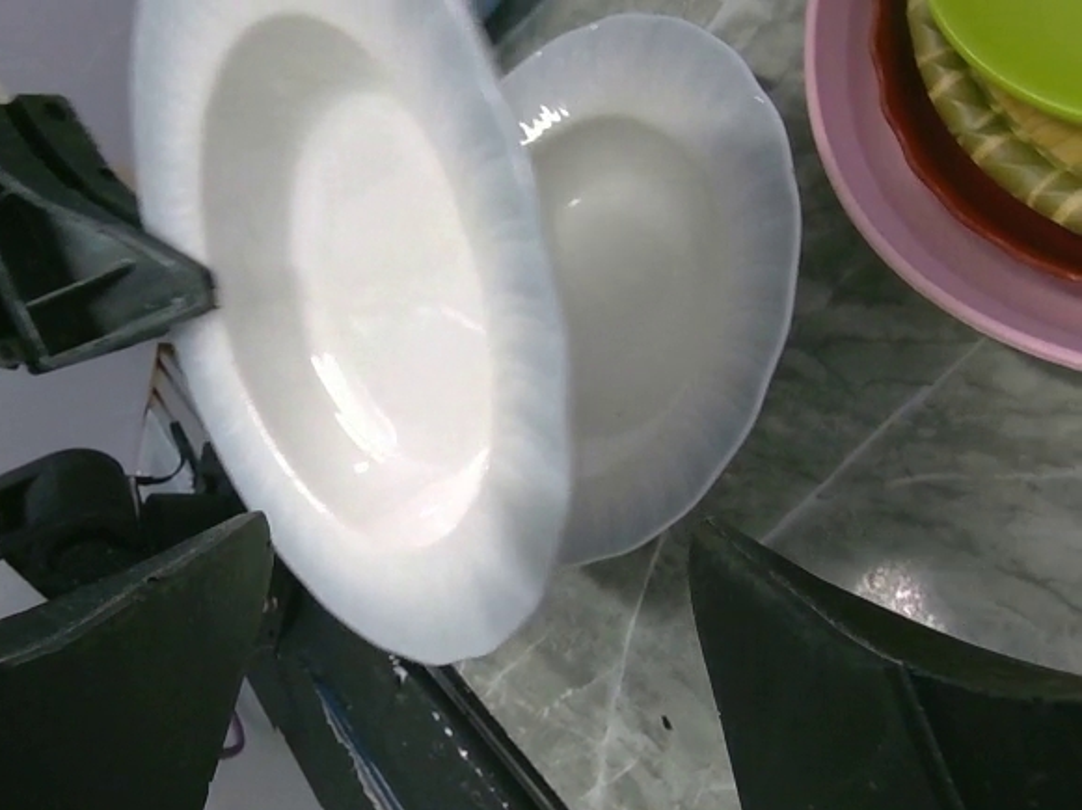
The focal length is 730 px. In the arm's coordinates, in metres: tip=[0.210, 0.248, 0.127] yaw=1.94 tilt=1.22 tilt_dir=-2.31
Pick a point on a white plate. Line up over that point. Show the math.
White plate: pixel (330, 157)
Where the gripper would land: (516, 533)
Offset right in the picture ≈ -0.068 m
Offset up in the picture ≈ 0.109 m
Picture right, in the arm's axes = (cos(yaw), sin(yaw)) = (cos(1.94), sin(1.94)) = (-0.361, 0.933)
Picture up, in the arm's axes = (-sin(yaw), cos(yaw)) = (-0.933, -0.361)
Move = offset right × picture right + offset up × picture up = -0.068 × (-0.361, 0.933) + 0.109 × (-0.933, -0.361) = (-0.077, -0.103) m
Goal = tip + move = (0.210, 0.248) + (-0.077, -0.103) = (0.133, 0.145) m
Length of the move = √((-0.077)² + (-0.103)²) = 0.129 m
Already lined up (within 0.02 m)? 0.129 ≥ 0.02, so no
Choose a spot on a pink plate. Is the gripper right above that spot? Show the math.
Pink plate: pixel (1014, 302)
Where the gripper would land: (516, 533)
Offset right in the picture ≈ 0.070 m
Offset up in the picture ≈ 0.049 m
Picture right, in the arm's axes = (cos(yaw), sin(yaw)) = (cos(1.94), sin(1.94)) = (-0.361, 0.933)
Picture up, in the arm's axes = (-sin(yaw), cos(yaw)) = (-0.933, -0.361)
Move = offset right × picture right + offset up × picture up = 0.070 × (-0.361, 0.933) + 0.049 × (-0.933, -0.361) = (-0.071, 0.048) m
Goal = tip + move = (0.210, 0.248) + (-0.071, 0.048) = (0.139, 0.296) m
Length of the move = √((-0.071)² + 0.048²) = 0.086 m
Lined up (within 0.02 m)? 0.086 ≥ 0.02, so no
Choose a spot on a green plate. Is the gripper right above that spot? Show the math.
Green plate: pixel (1021, 41)
Where the gripper would land: (516, 533)
Offset right in the picture ≈ 0.078 m
Offset up in the picture ≈ 0.102 m
Picture right, in the arm's axes = (cos(yaw), sin(yaw)) = (cos(1.94), sin(1.94)) = (-0.361, 0.933)
Picture up, in the arm's axes = (-sin(yaw), cos(yaw)) = (-0.933, -0.361)
Move = offset right × picture right + offset up × picture up = 0.078 × (-0.361, 0.933) + 0.102 × (-0.933, -0.361) = (-0.123, 0.036) m
Goal = tip + move = (0.210, 0.248) + (-0.123, 0.036) = (0.087, 0.284) m
Length of the move = √((-0.123)² + 0.036²) = 0.128 m
Lined up (within 0.02 m)? 0.128 ≥ 0.02, so no
